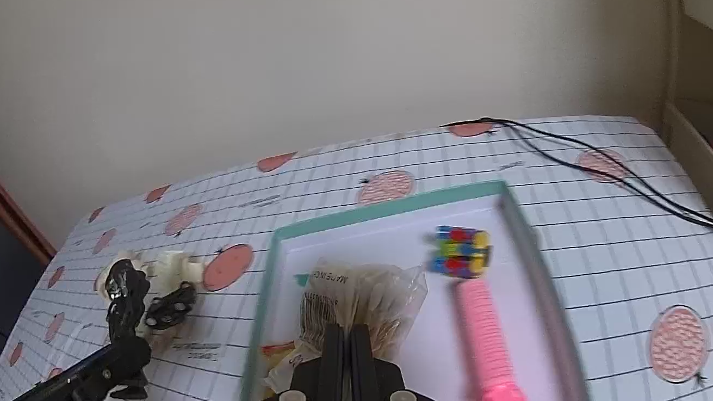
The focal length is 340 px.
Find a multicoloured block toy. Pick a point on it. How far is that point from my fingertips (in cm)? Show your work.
Where the fingertips would meet: pixel (343, 338), depth ≈ 12.9 cm
Multicoloured block toy: pixel (464, 250), depth ≈ 23.5 cm
Forward = object depth - fingertip depth = 23.5 - 12.9 = 10.6 cm
Right of the fingertips ≈ 8.9 cm
Down from the fingertips ≈ -3.3 cm
Straight-line distance = √(forward² + right² + down²) = √(10.6² + 8.9² + (-3.3)²) = 14.2 cm
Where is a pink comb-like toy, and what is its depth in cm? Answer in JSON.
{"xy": [500, 395], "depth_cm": 16.6}
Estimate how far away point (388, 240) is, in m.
0.31
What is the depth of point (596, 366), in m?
0.17
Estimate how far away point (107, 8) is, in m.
0.38
